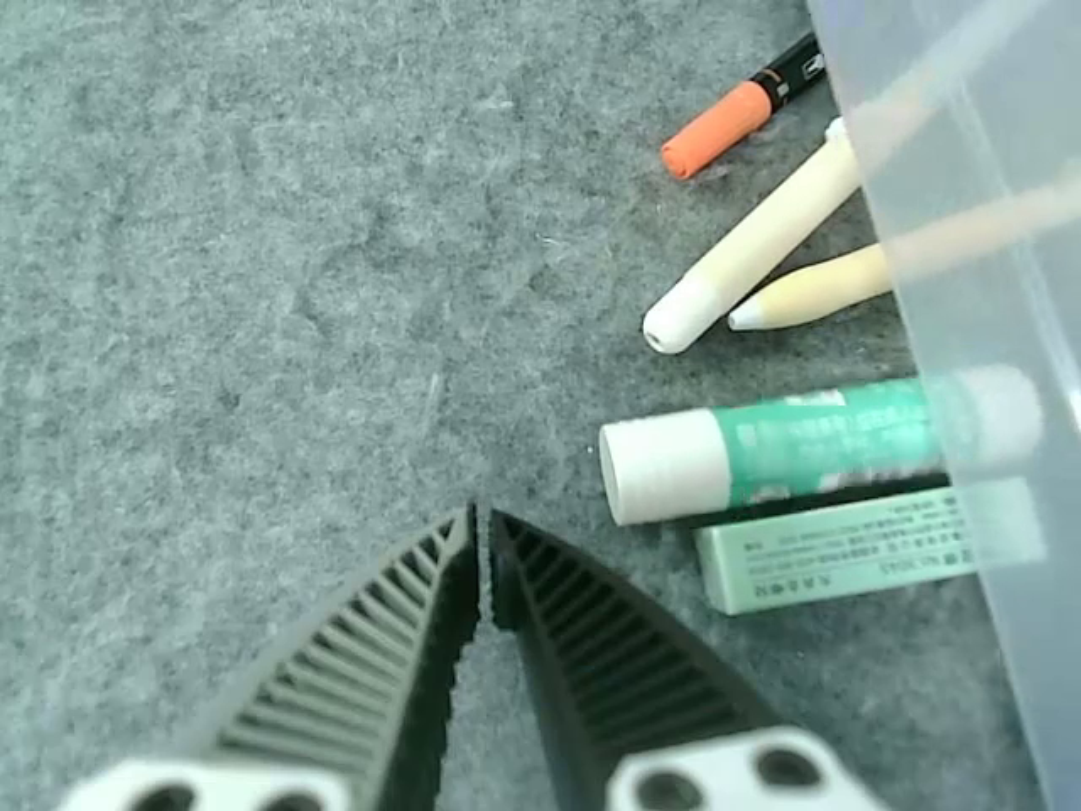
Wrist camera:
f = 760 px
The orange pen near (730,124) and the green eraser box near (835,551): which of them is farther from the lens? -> The orange pen.
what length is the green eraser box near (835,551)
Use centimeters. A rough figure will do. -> Around 5 cm.
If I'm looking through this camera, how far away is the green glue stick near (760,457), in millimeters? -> Around 138 mm.
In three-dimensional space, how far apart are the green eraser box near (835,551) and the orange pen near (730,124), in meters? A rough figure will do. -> Around 0.09 m.
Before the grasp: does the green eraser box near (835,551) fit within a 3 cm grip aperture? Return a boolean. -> True
